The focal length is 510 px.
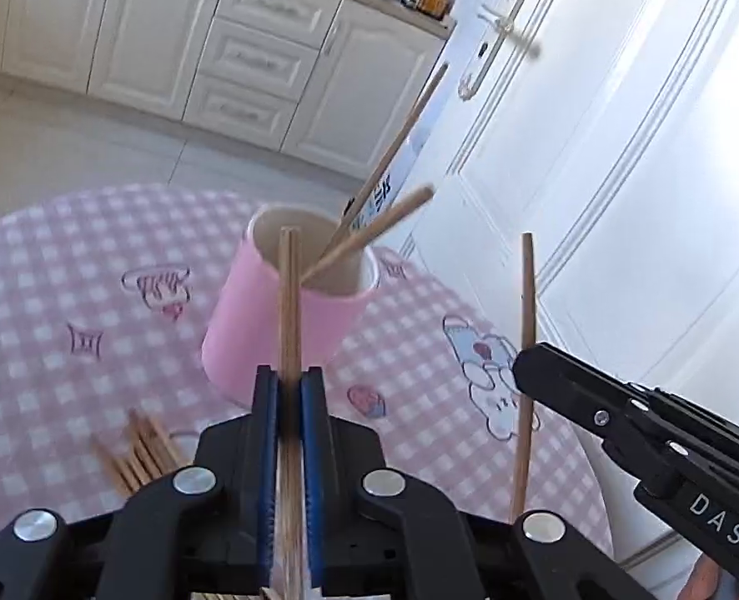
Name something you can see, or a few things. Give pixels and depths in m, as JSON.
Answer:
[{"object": "white door", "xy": [604, 115], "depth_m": 0.589}, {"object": "wooden chopstick", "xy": [288, 307], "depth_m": 0.140}]

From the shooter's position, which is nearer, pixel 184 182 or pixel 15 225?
pixel 15 225

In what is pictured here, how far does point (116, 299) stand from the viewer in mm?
327

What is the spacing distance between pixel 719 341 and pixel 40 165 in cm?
174.2

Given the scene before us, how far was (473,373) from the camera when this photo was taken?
0.446 m

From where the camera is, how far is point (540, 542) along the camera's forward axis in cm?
7.1

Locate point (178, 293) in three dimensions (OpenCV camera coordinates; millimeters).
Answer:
(-138, -3, 359)

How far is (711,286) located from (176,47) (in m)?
1.770

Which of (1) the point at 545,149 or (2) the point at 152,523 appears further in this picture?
(1) the point at 545,149

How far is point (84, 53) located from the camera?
5.012 feet

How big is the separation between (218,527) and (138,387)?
24.6 cm

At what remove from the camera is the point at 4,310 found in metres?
0.272

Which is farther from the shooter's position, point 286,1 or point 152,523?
point 286,1

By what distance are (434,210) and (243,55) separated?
3.751 ft

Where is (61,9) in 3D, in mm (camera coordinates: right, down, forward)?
(-1079, -1041, 1386)

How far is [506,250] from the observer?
29.23 inches

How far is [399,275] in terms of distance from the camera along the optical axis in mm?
502

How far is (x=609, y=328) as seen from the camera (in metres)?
0.564
